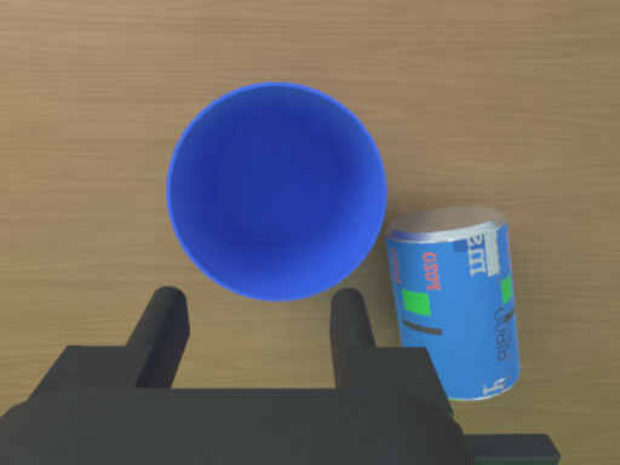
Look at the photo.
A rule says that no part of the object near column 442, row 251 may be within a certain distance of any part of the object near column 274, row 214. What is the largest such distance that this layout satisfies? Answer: About 2cm.
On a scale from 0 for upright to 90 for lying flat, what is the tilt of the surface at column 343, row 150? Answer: About 13°.
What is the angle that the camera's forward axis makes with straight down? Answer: About 12°.
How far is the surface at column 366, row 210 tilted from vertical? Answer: About 4°.
